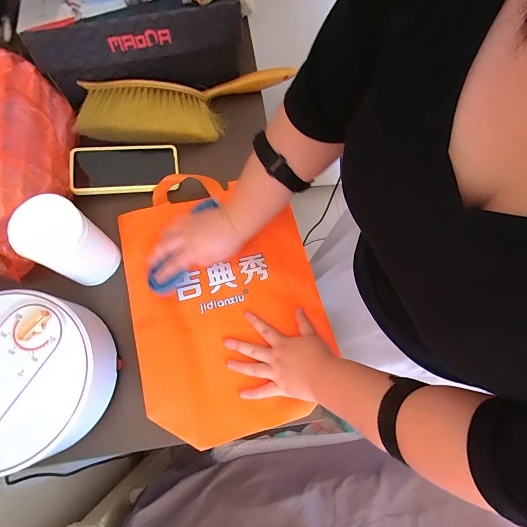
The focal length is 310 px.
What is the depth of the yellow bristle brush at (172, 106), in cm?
52.8
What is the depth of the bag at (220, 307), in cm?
46.1
